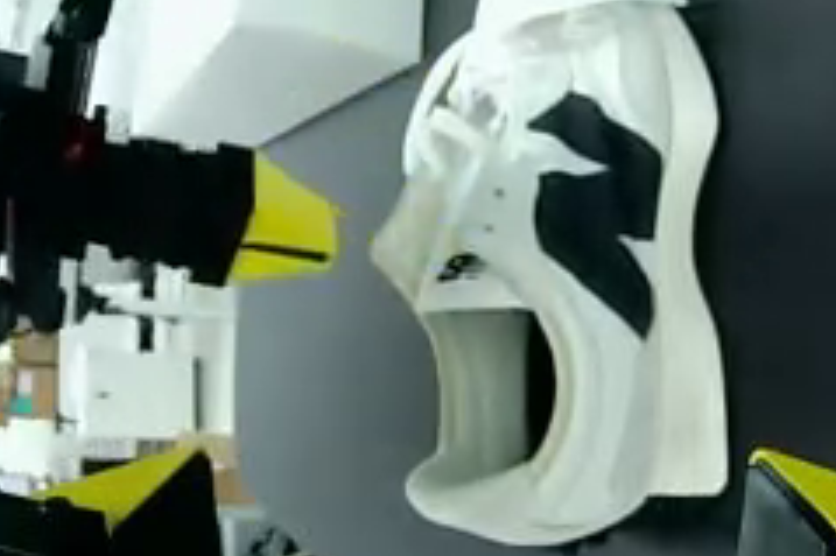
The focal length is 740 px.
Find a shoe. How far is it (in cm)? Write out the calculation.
Position in the image: (568, 120)
Endpoints: (375, 238), (690, 227)
Span in pixels = sqrt((690 - 375)**2 + (238 - 227)**2) = 315 px
Actual span ~ 12.9 cm
Depth = focal length * actual span / span in pixels = 740 * 12.9 / 315 = 30.3 cm
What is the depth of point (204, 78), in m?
0.539
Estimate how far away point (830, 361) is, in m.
0.251
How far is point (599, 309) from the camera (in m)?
0.262
